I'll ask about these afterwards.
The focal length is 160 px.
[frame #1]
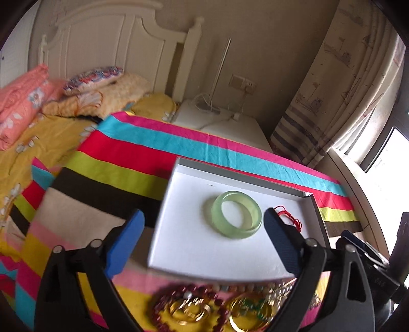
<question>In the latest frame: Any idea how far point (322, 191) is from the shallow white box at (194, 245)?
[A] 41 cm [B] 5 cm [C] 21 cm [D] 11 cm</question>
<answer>A</answer>
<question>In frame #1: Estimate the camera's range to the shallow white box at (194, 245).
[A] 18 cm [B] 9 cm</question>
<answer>A</answer>
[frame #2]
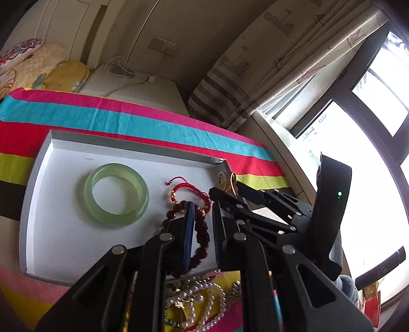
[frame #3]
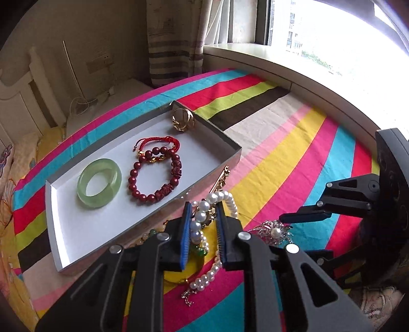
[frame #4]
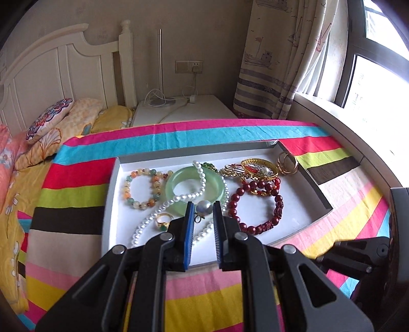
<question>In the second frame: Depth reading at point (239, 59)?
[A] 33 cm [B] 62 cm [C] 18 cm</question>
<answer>B</answer>
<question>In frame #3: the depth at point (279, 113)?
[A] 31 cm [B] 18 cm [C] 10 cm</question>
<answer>A</answer>
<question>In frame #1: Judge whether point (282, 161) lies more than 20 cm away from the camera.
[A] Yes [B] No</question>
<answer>A</answer>
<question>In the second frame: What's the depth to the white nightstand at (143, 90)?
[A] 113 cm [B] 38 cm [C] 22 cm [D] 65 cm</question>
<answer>D</answer>
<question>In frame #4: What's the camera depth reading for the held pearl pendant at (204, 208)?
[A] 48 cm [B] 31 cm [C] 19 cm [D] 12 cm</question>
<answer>D</answer>
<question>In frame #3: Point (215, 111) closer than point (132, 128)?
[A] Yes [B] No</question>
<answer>B</answer>
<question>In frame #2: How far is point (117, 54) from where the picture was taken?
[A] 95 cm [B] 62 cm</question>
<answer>B</answer>
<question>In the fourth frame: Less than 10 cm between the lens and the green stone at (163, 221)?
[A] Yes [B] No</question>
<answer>B</answer>
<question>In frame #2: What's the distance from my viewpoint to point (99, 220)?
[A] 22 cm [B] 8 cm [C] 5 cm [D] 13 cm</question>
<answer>D</answer>
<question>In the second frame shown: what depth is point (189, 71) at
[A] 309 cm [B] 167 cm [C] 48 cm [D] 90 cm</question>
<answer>D</answer>
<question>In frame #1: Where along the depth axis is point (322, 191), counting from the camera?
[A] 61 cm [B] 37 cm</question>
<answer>B</answer>
